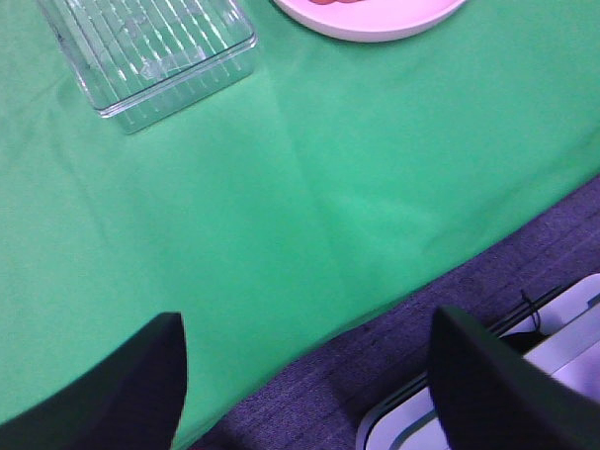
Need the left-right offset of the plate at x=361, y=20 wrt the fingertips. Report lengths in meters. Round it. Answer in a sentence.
Taken left-right from the claw, the plate at x=361, y=20 is located 0.05 meters to the right.
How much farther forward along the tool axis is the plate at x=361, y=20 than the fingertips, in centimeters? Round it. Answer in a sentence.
Looking down the gripper's axis, the fingertips are behind the plate at x=361, y=20 by 33 centimeters.
